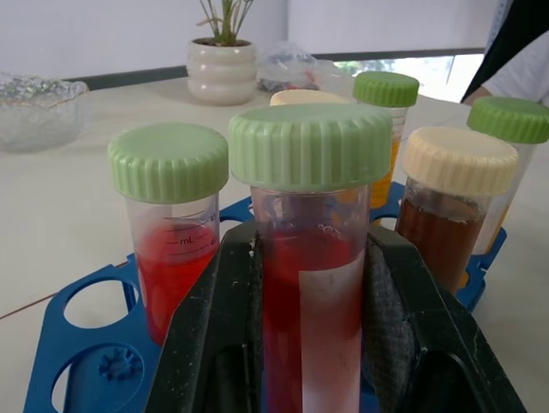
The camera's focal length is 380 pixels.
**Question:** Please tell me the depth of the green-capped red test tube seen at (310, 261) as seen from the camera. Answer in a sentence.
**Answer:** The camera is separated from the green-capped red test tube seen at (310, 261) by 3.1 inches.

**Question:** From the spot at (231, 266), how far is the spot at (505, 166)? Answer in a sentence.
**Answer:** A straight line from the spot at (231, 266) to the spot at (505, 166) would be 3.6 inches long.

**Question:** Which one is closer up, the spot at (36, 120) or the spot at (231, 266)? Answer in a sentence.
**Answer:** Of the spot at (36, 120) and the spot at (231, 266), the one in front from the camera's view is the spot at (231, 266).

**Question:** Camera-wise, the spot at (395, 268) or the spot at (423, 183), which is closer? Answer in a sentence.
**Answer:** Of the spot at (395, 268) and the spot at (423, 183), the lower depth value goes to the spot at (395, 268).

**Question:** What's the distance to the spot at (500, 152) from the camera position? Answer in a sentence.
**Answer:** The camera depth at the spot at (500, 152) is 4.7 inches.

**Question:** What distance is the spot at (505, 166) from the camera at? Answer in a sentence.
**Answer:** The distance between the lens and the spot at (505, 166) is 4.5 inches.

